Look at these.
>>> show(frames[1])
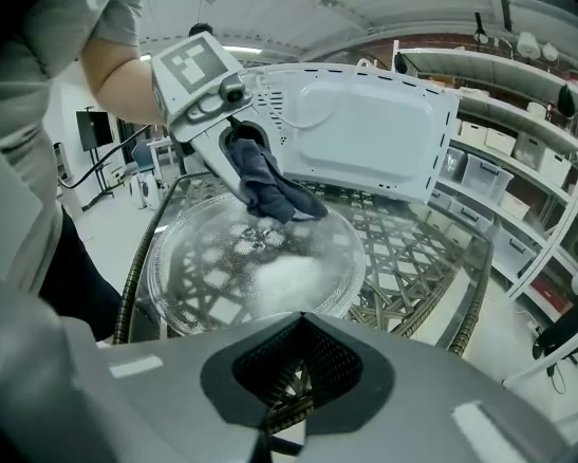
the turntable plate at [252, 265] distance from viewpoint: 17.9 cm
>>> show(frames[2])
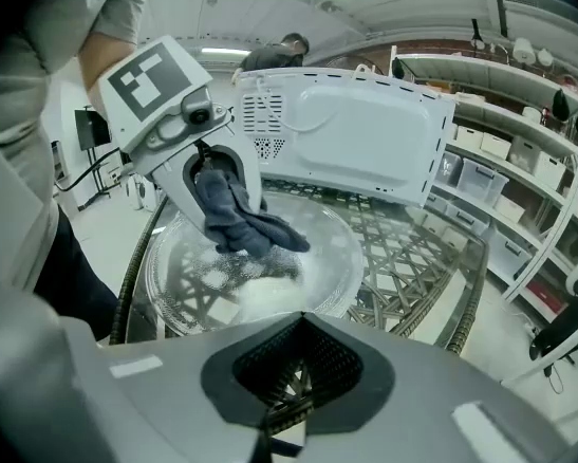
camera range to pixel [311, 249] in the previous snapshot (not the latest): 19.6 cm
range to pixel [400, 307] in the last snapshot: 13.4 cm
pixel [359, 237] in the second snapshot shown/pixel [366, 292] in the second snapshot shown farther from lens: pixel [359, 237] in the second snapshot shown
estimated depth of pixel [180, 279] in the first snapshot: 15.5 cm
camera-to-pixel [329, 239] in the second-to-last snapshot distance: 20.7 cm
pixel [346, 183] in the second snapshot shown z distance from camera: 31.6 cm
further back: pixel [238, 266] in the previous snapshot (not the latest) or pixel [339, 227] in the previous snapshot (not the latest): pixel [339, 227] in the previous snapshot (not the latest)
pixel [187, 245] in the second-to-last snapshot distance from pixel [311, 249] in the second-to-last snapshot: 15.9 cm
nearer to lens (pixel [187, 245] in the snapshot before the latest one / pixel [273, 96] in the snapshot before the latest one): pixel [187, 245] in the snapshot before the latest one
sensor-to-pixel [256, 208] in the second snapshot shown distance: 17.1 cm
